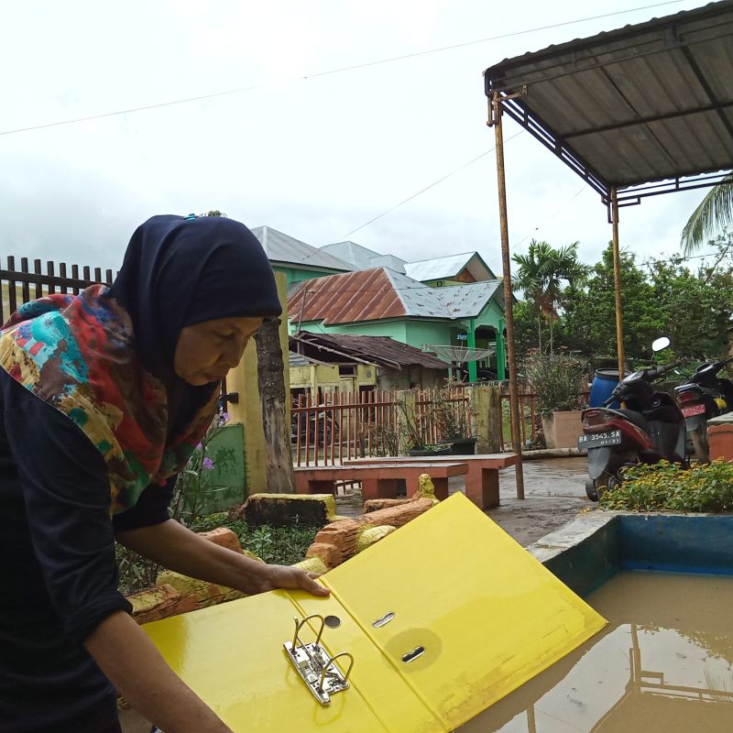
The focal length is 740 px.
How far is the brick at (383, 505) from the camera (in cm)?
512.9
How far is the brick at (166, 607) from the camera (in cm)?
282.4
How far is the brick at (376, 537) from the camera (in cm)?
392.8
